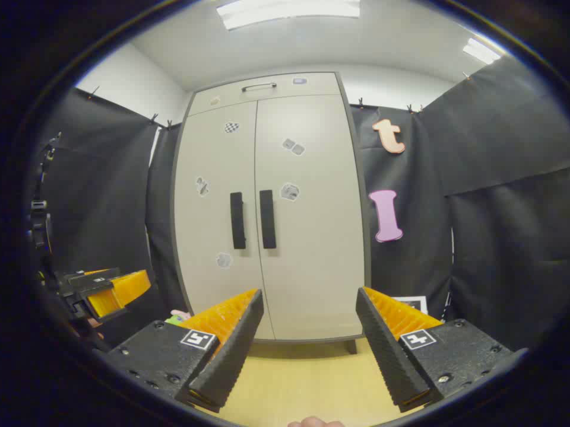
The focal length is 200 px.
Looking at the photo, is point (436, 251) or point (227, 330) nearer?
point (227, 330)

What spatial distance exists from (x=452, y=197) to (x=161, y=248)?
1.757 metres

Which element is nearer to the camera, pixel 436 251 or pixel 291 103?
pixel 291 103

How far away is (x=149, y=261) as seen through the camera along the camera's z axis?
0.891 metres

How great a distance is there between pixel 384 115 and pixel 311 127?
94.3 centimetres

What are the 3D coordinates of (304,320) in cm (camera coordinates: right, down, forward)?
(4.2, 31.7, 42.3)

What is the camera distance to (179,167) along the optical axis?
1.600 feet

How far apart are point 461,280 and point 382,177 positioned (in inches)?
35.55

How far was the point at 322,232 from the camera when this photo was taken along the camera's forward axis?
17.00 inches

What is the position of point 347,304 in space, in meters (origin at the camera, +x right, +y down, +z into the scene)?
(0.151, 0.260, 0.407)

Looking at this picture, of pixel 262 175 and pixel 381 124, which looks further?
pixel 381 124

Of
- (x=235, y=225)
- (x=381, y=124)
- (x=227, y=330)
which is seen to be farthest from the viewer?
(x=381, y=124)

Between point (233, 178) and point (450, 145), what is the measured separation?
1179 millimetres

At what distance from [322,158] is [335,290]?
373 millimetres

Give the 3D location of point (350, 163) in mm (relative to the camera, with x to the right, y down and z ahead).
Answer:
(158, -140, 432)

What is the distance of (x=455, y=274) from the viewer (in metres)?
0.769

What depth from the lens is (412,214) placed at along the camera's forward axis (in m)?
0.892

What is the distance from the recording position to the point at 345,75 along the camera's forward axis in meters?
1.088

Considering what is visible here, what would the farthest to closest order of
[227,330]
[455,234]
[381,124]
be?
1. [381,124]
2. [455,234]
3. [227,330]

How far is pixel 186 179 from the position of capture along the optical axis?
48.4 centimetres

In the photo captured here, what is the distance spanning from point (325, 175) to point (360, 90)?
121.5 centimetres

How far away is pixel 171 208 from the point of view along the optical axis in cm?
47.7

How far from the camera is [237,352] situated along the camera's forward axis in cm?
7.5
